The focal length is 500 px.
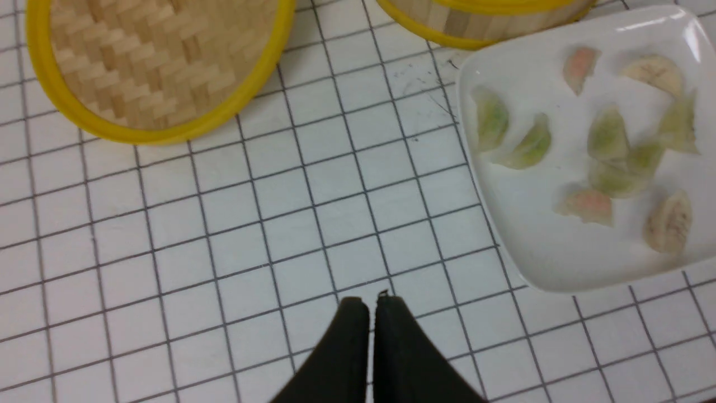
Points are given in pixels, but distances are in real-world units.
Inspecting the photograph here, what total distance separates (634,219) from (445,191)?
0.521ft

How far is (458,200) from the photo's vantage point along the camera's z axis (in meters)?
0.444

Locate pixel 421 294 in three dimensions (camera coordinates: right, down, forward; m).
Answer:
(0.052, 0.073, 0.426)

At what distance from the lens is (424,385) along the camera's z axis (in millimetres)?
78

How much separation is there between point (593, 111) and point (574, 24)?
80 mm

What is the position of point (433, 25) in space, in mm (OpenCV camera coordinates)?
(66, -165, 459)

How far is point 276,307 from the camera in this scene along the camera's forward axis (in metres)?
0.425

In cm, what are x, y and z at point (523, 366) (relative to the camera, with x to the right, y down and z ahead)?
(13.3, 12.9, 41.1)

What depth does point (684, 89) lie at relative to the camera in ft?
1.497

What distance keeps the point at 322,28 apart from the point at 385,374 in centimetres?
44.6

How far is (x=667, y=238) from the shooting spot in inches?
15.91

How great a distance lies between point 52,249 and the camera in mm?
440

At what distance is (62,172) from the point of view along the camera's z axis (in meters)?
0.458

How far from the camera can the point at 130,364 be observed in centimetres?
41.6

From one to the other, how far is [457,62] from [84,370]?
0.421m

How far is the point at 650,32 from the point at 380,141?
0.873 feet

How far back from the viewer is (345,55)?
1.576 feet

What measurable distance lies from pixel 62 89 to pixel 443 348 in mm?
413
